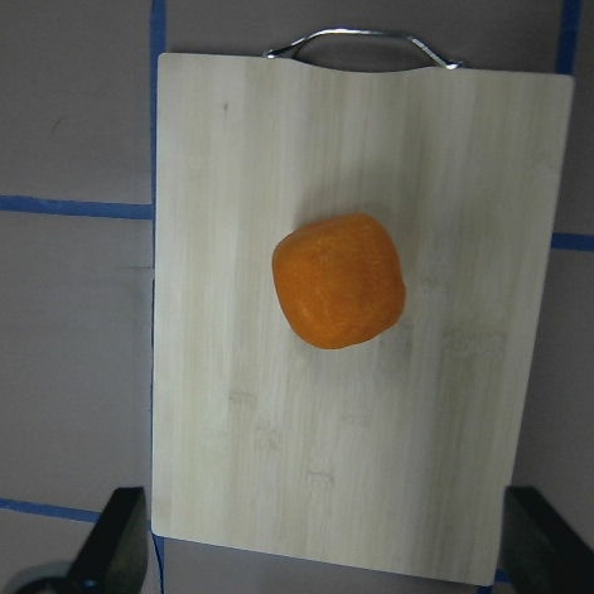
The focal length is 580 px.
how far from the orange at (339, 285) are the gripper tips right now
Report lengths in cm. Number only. 15.4
